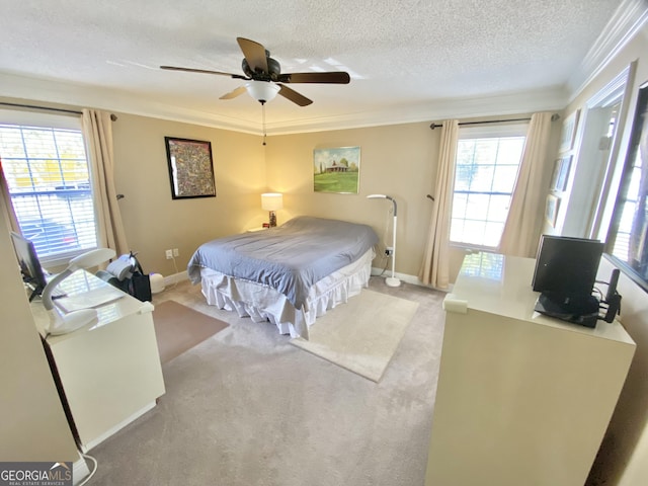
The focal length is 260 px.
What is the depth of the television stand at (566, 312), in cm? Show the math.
Edges: (537, 298), (598, 314)
Physical size ~ 21.5 cm
Size in pixels = sqrt((598 - 537)**2 + (314 - 298)**2) = 63 px
Depth = focal length * physical size / size in pixels = 260 * 21.5 / 63 = 88.7 cm
